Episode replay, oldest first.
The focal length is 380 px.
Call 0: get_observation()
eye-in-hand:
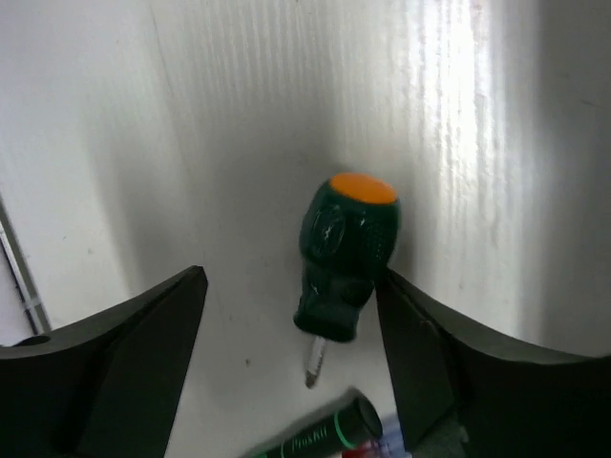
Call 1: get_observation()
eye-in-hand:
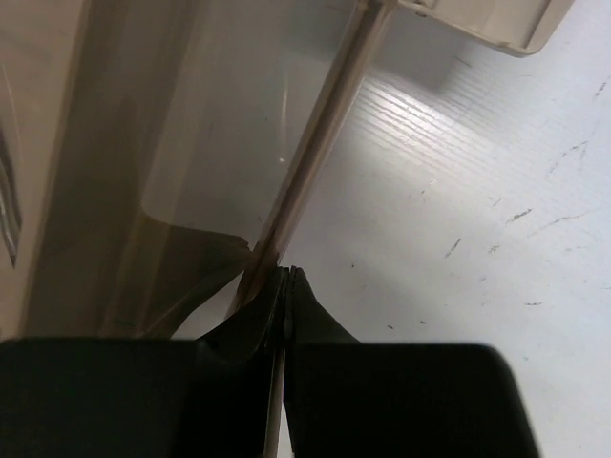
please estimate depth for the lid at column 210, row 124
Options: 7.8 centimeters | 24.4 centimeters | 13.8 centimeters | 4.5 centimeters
24.4 centimeters
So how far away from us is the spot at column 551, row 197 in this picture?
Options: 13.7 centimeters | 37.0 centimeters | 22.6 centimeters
22.6 centimeters
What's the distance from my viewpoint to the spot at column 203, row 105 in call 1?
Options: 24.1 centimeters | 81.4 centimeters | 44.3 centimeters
24.1 centimeters
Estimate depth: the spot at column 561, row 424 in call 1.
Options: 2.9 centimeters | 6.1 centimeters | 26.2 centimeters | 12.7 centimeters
26.2 centimeters
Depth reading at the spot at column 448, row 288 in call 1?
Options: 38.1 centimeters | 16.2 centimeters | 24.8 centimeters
24.8 centimeters
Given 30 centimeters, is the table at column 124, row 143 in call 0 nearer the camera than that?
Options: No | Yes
Yes
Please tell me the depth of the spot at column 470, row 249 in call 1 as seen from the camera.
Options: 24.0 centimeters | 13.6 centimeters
24.0 centimeters
